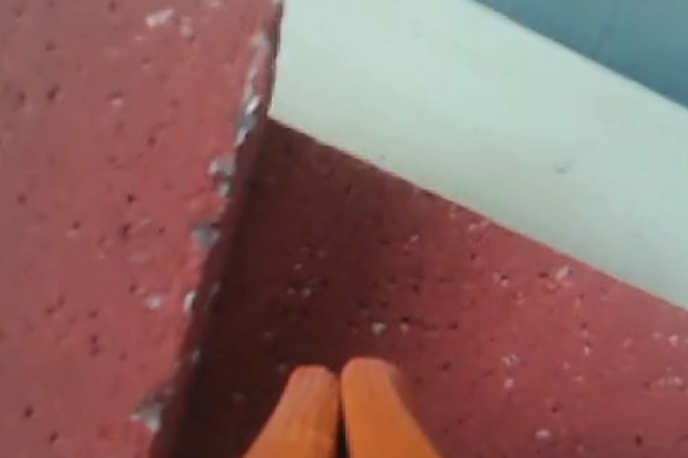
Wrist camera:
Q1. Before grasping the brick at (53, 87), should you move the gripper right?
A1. nope

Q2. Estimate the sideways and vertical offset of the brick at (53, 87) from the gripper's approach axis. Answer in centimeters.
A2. 4.2 centimeters left; 4.9 centimeters up

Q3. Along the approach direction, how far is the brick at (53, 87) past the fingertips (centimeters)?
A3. 1.4 centimeters

